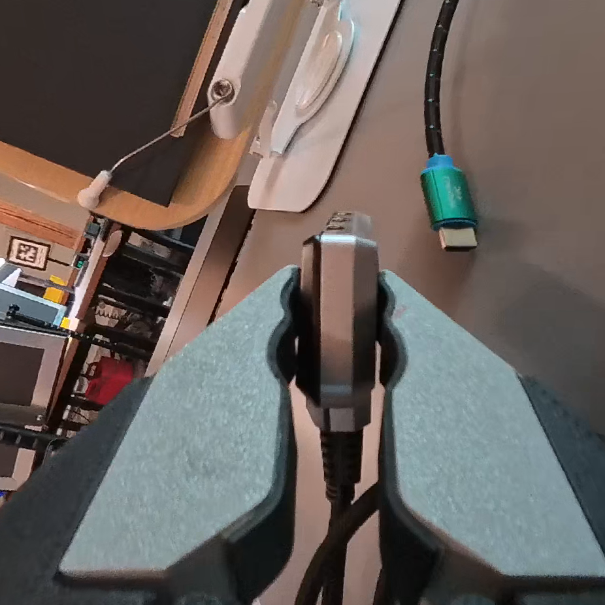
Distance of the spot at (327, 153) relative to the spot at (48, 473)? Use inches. 12.5 in
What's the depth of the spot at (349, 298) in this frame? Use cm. 11.3 cm
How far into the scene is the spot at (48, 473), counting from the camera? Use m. 0.078 m
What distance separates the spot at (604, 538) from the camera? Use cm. 6.4 cm
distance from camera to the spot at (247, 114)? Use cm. 28.4 cm
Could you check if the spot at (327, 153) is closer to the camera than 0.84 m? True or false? true
